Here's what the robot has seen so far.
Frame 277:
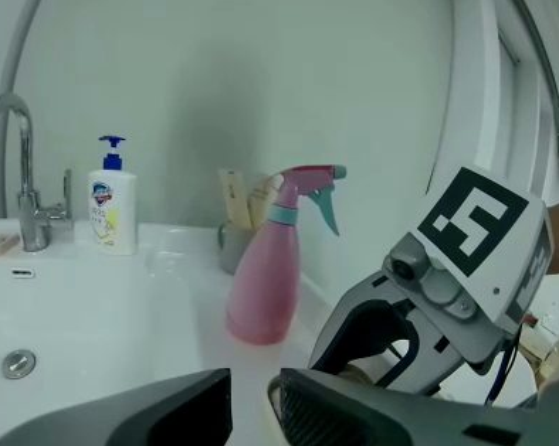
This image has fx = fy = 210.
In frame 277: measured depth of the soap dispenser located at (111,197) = 29 centimeters
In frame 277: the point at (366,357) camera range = 18 centimeters
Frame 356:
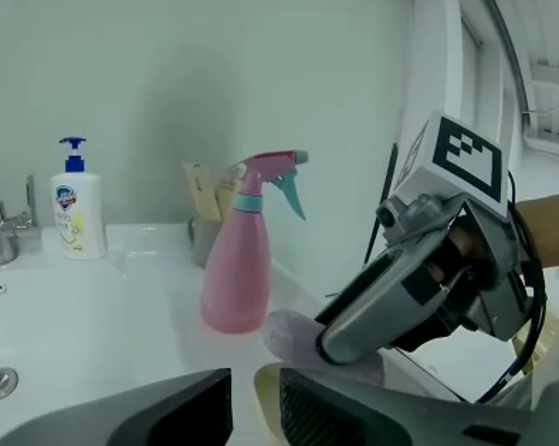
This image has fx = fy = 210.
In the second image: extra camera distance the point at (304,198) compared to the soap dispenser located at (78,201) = 51 centimeters
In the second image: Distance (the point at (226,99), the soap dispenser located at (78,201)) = 45 centimeters
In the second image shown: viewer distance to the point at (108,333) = 17 centimeters
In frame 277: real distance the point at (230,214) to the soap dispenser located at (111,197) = 21 centimeters
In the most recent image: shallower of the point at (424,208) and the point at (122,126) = The point at (424,208)
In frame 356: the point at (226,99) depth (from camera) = 55 centimeters
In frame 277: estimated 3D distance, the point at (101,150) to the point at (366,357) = 68 centimeters
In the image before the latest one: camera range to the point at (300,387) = 8 centimeters
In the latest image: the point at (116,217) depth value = 47 centimeters
